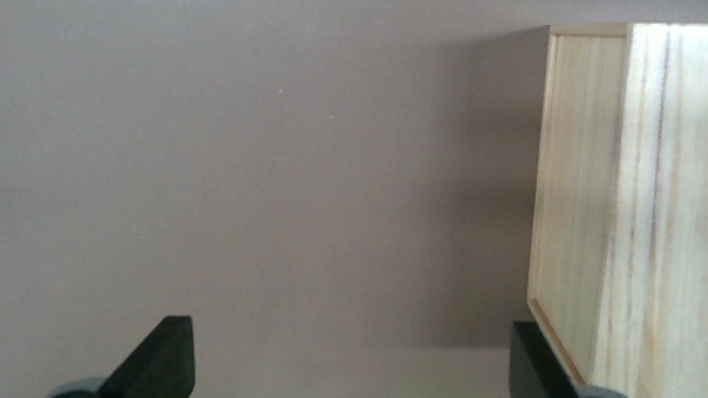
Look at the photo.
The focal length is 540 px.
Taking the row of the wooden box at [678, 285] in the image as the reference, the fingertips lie below it.
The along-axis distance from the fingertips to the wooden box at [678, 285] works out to 11.3 in.
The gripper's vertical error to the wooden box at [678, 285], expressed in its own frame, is 3.1 in down.
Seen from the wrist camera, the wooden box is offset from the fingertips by 10.2 in right.
